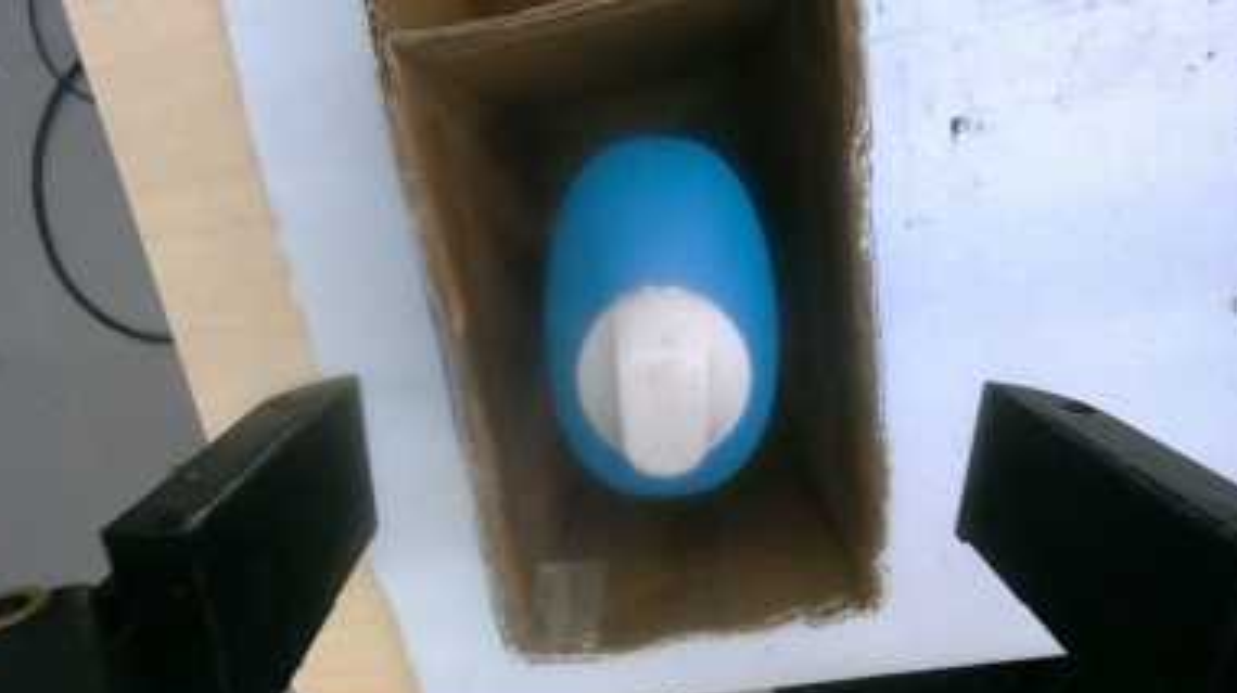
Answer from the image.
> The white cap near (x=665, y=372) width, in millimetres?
around 32mm
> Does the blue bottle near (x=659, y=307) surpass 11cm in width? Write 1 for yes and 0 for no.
0
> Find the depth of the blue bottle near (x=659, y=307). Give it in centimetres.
around 12.9cm
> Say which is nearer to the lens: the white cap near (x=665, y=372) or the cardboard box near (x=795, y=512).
the white cap
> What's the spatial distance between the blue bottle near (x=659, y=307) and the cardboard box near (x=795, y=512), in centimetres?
around 11.3cm
